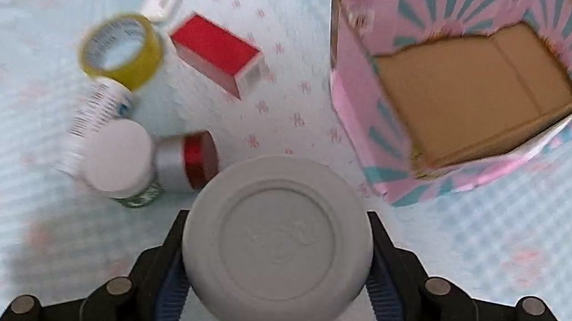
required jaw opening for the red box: 5 cm.
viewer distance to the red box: 31 cm.
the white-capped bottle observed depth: 25 cm.
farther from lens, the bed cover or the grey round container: The bed cover.
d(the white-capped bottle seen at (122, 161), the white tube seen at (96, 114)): 6 cm.
